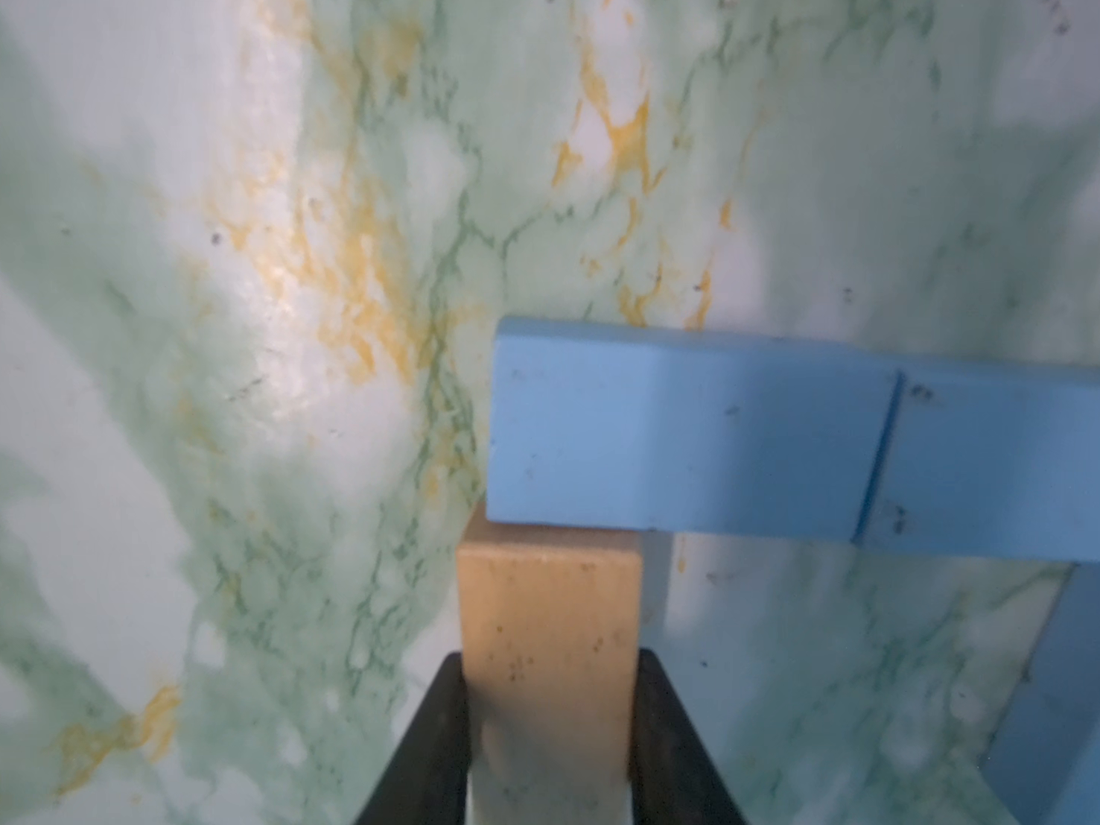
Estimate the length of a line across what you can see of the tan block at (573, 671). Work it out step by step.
True size: about 2.7 cm
Edge pixels: (463, 667), (635, 674)
Apparent size = sqrt((635 - 463)^2 + (674 - 667)^2) = 172 px
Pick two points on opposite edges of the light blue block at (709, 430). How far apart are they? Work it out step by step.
True size: about 6.1 cm
Edge pixels: (490, 418), (880, 441)
Apparent size = sqrt((880 - 490)^2 + (441 - 418)^2) = 391 px
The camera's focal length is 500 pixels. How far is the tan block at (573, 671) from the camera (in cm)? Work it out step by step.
Depth = focal length * true size / apparent size = 500 * 2.7 / 172 = 7.8 cm
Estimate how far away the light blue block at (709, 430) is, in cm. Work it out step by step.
Depth = focal length * true size / apparent size = 500 * 6.1 / 391 = 7.8 cm
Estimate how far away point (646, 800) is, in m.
0.06
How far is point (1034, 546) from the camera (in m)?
0.09
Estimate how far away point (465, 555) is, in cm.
7.6
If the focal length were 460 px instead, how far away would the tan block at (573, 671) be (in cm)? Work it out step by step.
Depth = focal length * true size / apparent size = 460 * 2.7 / 172 = 7.2 cm
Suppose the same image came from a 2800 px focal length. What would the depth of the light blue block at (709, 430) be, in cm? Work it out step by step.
Depth = focal length * true size / apparent size = 2800 * 6.1 / 391 = 43.7 cm
